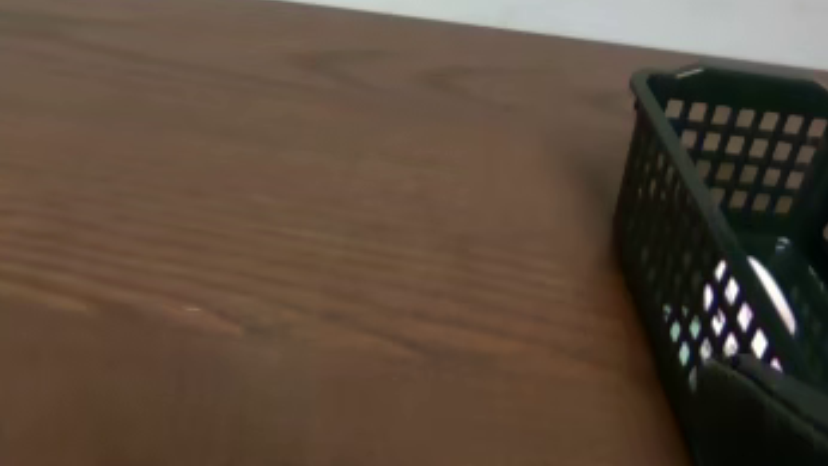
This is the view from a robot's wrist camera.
My fingers vs the dark slotted container at (x=824, y=256): how far apart, left to right? Answer in meters. Number only. Positive means left. -> -0.252
If the end effector travels 0.5 metres straight along where it's pointed, does it stop short of the dark slotted container at (x=824, y=256)? Reply YES or NO. -> NO
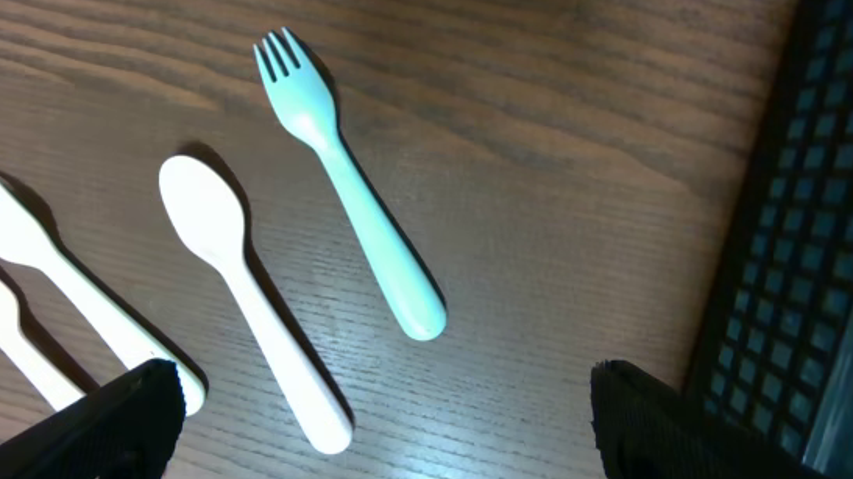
My fingers vs the white spoon at (x=203, y=205): how far apart, left to right? Answer in meters. Number only. Use signs: + is left. -> 0.081
If the end effector travels 0.4 metres straight along where it's pointed, does it stop short of the pale plastic fork at (x=300, y=95)? Reply YES or NO. -> NO
